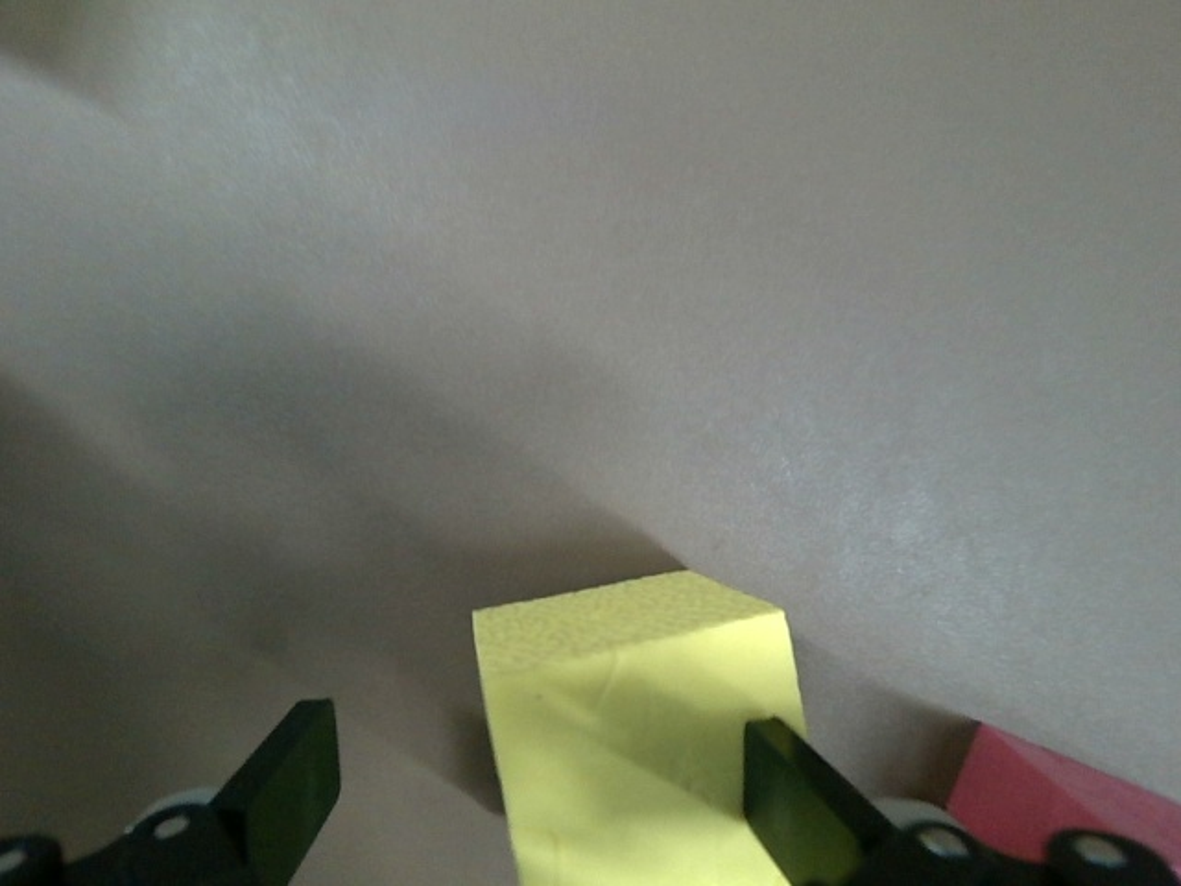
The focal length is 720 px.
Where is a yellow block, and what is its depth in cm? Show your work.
Pixel: (624, 687)
Opposite edges: (499, 767), (801, 716)
Apparent span = √((801 - 499)² + (767 - 716)²) = 306 px
True span ≈ 5.8 cm
Depth = focal length × true span / apparent span = 720 × 5.8 / 306 = 13.6 cm
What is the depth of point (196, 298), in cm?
19.4
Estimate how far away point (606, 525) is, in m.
0.195
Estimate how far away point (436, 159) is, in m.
0.193
